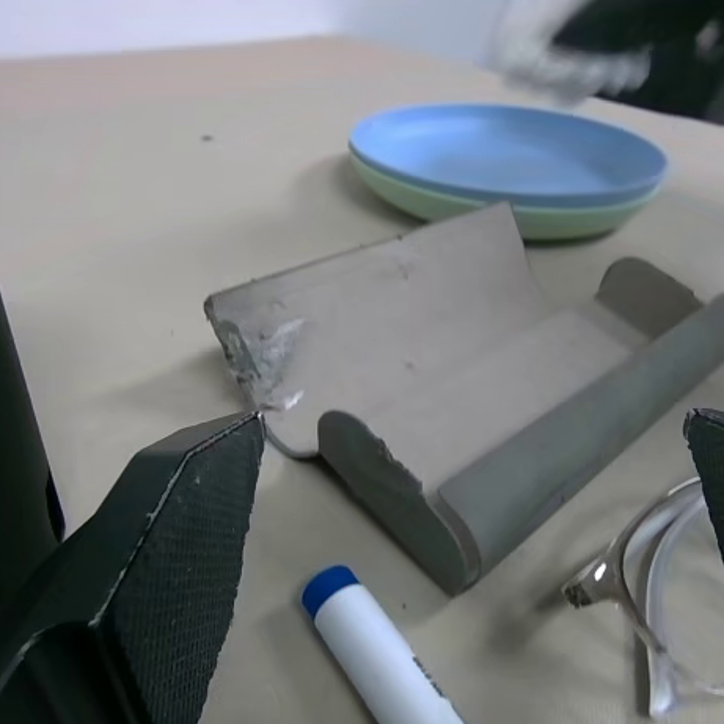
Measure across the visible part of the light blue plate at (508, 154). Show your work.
True size ≈ 17.9 cm
Opposite edges: (352, 135), (662, 174)
Apparent size = sqrt((662 - 352)^2 + (174 - 135)^2) = 312 px
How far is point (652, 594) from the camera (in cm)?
15.7
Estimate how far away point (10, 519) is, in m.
0.124
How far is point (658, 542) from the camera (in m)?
0.170
